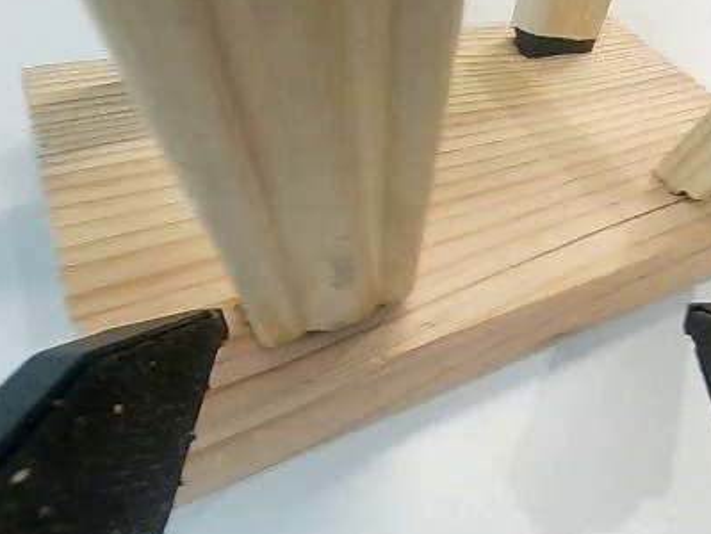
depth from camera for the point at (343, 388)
12.4 cm.

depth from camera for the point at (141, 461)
7.9 cm.

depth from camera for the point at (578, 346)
15.6 cm.

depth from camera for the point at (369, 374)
12.5 cm.

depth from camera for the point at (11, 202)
18.7 cm.

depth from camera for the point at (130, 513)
7.6 cm.

